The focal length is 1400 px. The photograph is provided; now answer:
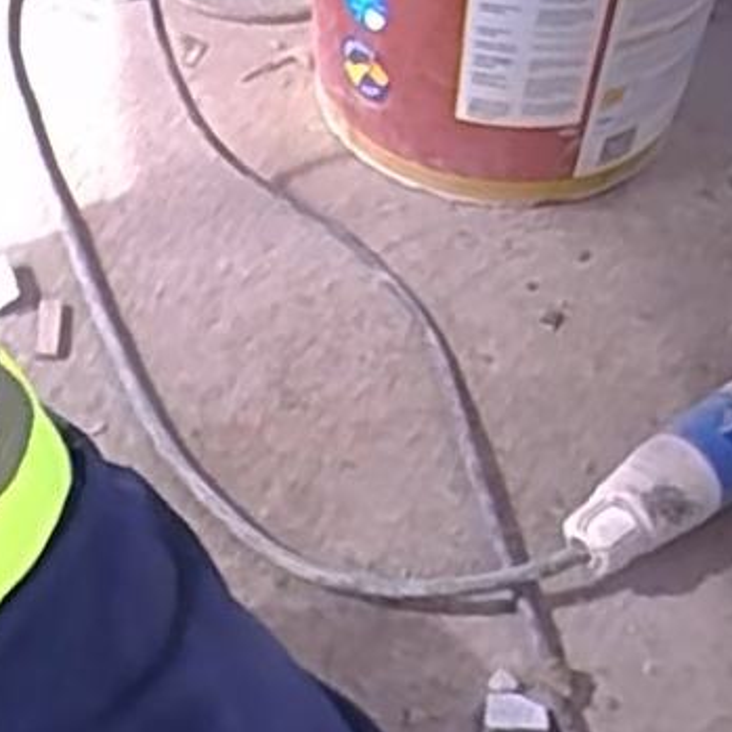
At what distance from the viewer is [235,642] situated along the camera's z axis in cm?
27.0

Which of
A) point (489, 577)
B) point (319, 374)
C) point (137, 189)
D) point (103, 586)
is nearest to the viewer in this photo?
point (103, 586)

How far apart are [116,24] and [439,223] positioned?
11.99 inches

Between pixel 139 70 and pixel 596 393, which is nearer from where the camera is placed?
pixel 596 393

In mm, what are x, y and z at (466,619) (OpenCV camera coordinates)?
(49, 124, 714)

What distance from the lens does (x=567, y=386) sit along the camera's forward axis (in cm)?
82.1

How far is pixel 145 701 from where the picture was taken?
25.3 cm

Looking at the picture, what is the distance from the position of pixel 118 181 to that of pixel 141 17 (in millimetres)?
172

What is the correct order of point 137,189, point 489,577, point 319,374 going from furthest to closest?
point 137,189 > point 319,374 > point 489,577

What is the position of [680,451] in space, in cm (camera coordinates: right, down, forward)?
(15.9, 4.2, 72.3)

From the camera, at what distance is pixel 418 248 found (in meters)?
0.871

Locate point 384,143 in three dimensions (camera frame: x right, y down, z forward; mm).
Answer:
(12, -144, 899)

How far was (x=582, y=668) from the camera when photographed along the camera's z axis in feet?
2.309

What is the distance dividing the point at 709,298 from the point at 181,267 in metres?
0.325

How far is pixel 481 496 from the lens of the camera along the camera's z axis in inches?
29.81

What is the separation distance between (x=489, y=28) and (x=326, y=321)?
0.648 ft

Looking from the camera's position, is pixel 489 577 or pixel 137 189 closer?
pixel 489 577

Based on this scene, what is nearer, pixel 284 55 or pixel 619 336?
pixel 619 336

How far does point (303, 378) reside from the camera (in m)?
0.816

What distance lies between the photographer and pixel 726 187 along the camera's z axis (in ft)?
3.037

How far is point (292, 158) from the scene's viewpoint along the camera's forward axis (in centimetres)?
92.8

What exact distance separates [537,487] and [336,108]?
0.990 ft

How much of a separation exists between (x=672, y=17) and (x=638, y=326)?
184 mm
